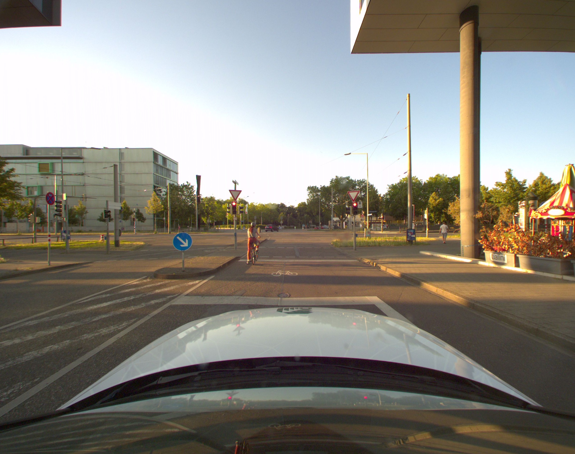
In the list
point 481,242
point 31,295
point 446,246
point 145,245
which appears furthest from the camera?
point 145,245

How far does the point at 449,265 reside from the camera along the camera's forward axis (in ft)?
25.3

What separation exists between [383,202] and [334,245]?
61.1m

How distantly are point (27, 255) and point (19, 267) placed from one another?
643cm

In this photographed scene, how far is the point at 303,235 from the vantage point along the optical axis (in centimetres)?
3128

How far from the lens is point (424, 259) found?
9.00 m

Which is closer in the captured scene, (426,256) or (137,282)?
(137,282)

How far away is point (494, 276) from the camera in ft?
19.2

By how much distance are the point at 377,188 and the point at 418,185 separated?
17888 mm

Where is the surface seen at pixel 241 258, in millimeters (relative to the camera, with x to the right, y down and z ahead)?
(-2497, 1612, 10772)

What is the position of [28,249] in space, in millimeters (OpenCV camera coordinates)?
(-19772, 1767, 16172)

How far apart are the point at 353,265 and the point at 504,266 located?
4.78 meters

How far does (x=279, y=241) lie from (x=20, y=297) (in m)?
17.4

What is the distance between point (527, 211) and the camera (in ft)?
26.2

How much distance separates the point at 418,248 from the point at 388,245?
2580 mm

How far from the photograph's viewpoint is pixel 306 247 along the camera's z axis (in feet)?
53.2

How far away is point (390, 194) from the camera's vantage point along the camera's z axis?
6804 cm

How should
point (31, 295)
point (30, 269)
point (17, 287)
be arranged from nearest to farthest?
point (31, 295)
point (17, 287)
point (30, 269)

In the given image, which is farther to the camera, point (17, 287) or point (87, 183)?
point (87, 183)

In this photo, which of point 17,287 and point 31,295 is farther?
point 17,287

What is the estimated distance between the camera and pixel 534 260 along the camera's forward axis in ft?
19.9

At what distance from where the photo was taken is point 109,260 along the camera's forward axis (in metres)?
11.8

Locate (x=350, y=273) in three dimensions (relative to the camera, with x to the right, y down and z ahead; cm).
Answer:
(198, 157, 718)
